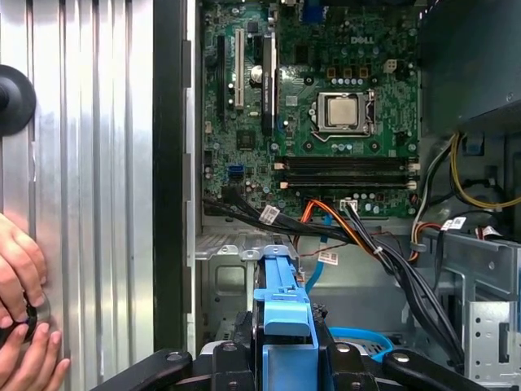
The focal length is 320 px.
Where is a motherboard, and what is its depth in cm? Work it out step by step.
Pixel: (310, 98)
Edge pixels: (203, 109), (418, 109)
Size in pixels = 418 − 203 = 215 px
Actual size ≈ 24.5 cm
Depth = focal length × actual size / size in pixels = 320 × 24.5 / 215 = 36.5 cm
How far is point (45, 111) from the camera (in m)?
0.387
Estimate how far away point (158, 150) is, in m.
0.211
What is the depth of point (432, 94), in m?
0.351
